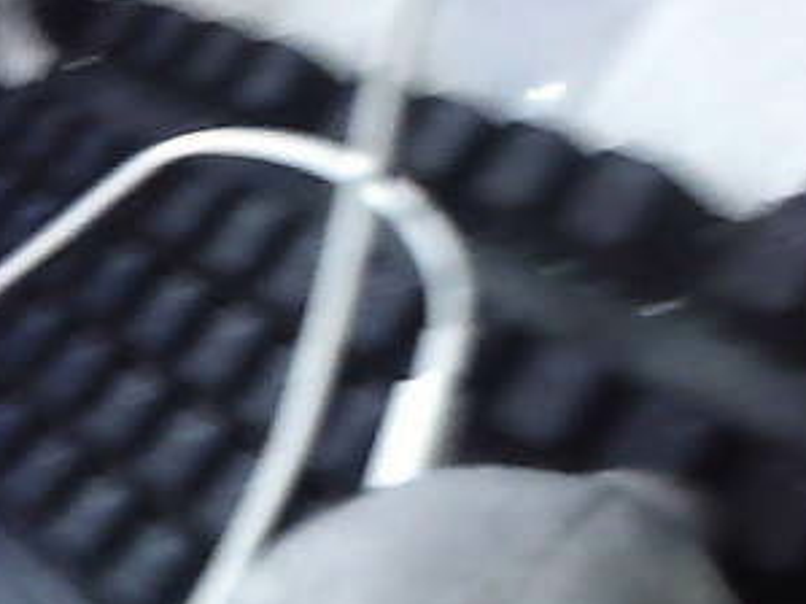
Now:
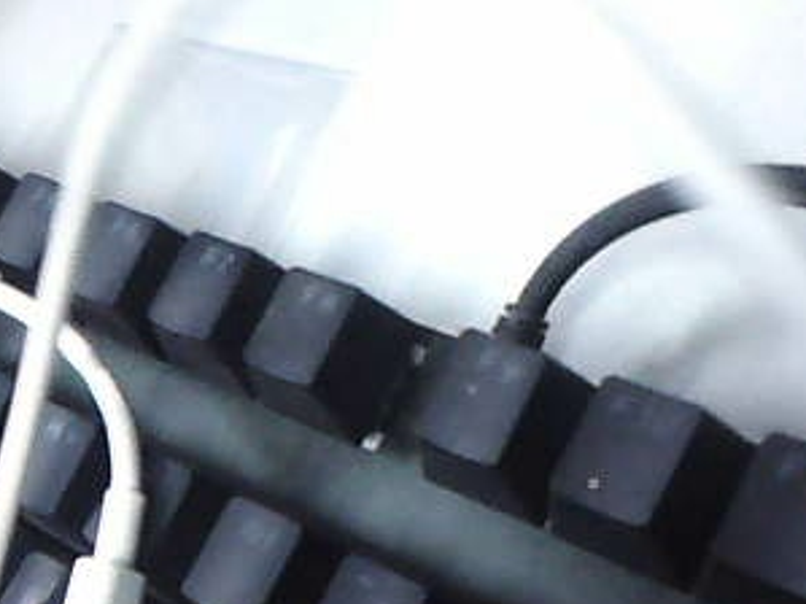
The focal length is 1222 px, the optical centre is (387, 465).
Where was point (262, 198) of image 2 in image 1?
[554, 110]
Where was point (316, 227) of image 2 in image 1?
[604, 137]
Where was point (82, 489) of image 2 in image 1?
[407, 329]
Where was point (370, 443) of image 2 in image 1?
[662, 306]
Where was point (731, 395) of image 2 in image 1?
out of view
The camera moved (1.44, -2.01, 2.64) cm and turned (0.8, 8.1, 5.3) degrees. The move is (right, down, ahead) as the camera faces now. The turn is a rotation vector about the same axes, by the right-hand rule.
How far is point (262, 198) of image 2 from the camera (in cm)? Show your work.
Match in image 1: (554, 110)
Lens distortion: small
Corrected for the turn = (554, 110) rotated by (-0.8, -8.1, -5.3) degrees = (348, 125)
Parallax in x = 348 - 262 = 86 px
Pixels from centre = 348 - 387 = -39 px
Depth = (focal length · move right - pixels from centre · move ahead) / parallax = (1222 · 1.44 - (-39) · 2.64) / 86 = (1759.68 - (-102.96)) / 86 = 1862.64 / 86 = 21.7 cm
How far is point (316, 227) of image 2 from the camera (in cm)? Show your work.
Match in image 1: (604, 137)
Lens distortion: small
Corrected for the turn = (604, 137) rotated by (-0.8, -8.1, -5.3) degrees = (399, 149)
Parallax in x = 399 - 316 = 83 px
Pixels from centre = 399 - 387 = 12 px
Depth = (focal length · move right - pixels from centre · move ahead) / parallax = (1222 · 1.44 - 12 · 2.64) / 83 = (1759.68 - 31.68) / 83 = 1728 / 83 = 20.8 cm
